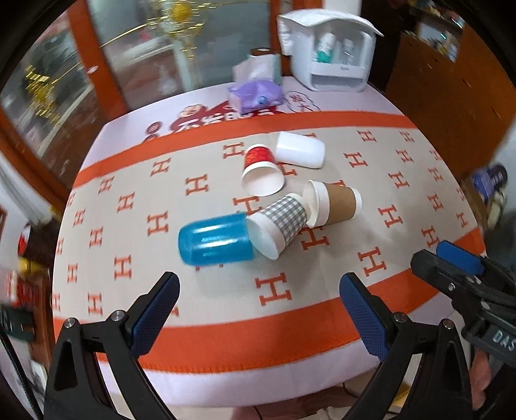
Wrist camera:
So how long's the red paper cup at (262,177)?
9.5 cm end to end.
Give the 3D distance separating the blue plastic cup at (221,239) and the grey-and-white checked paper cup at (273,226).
approx 7.1 cm
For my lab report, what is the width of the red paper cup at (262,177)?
6.3 cm
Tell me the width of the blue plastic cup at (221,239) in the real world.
roughly 6.5 cm
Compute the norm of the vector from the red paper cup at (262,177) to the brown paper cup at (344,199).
Close to 14.0 cm.
